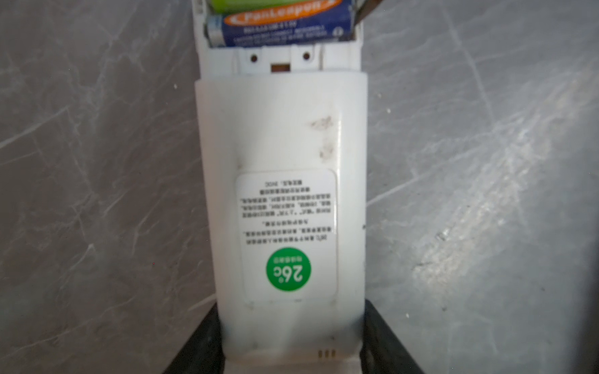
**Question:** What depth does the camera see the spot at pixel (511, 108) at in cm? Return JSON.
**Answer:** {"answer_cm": 7.5}

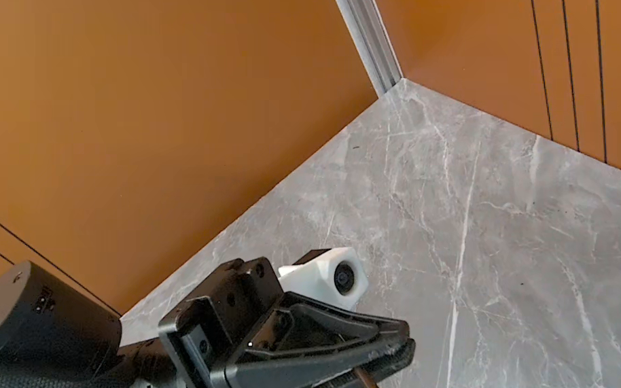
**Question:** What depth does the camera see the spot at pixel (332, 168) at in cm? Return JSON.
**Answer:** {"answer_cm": 76.4}

